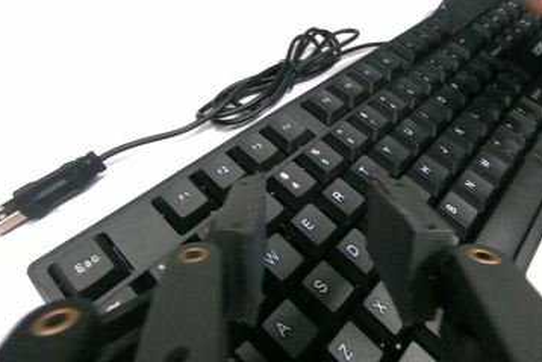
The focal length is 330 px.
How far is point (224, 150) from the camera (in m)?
0.143
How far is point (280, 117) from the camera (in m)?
0.155
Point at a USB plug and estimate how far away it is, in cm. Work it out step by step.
Position in the image: (44, 193)
Endpoints: (37, 180), (52, 208)
Size in the image = √((52 - 37)² + (208 - 180)²) = 32 px
Real size ≈ 1.3 cm
Distance = focal length × real size / size in the image = 330 × 1.3 / 32 = 13.4 cm
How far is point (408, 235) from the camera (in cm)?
7.2
